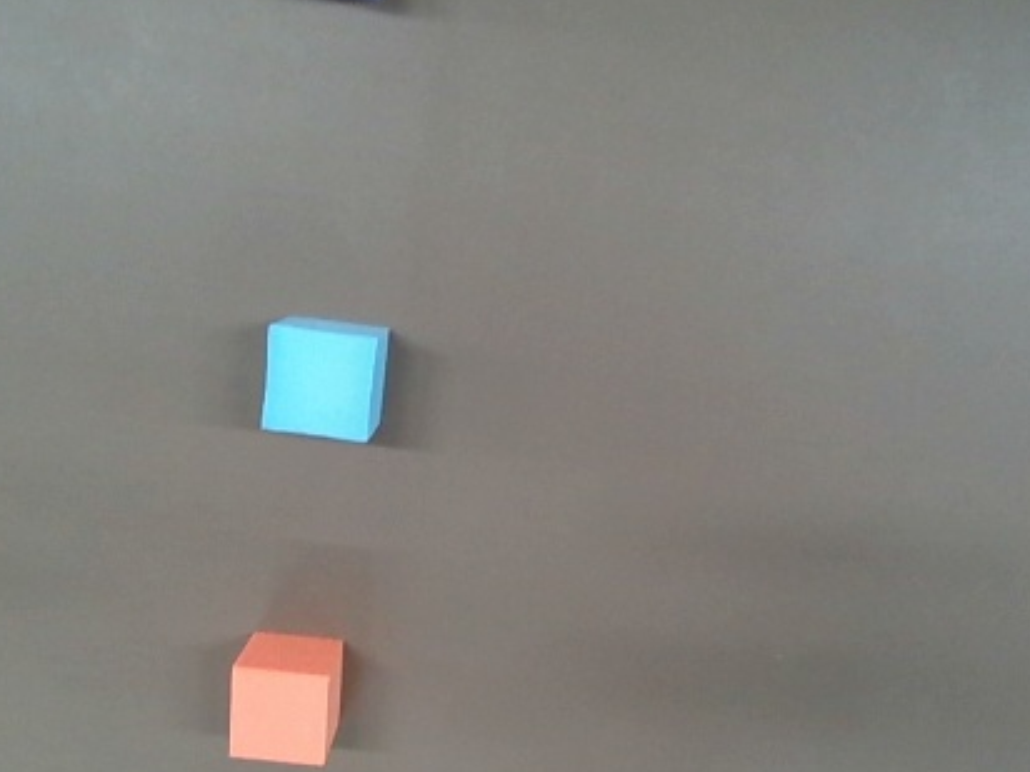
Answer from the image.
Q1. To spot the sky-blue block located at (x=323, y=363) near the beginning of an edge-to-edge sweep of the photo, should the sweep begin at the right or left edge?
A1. left

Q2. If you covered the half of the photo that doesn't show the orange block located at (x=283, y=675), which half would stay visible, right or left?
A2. left

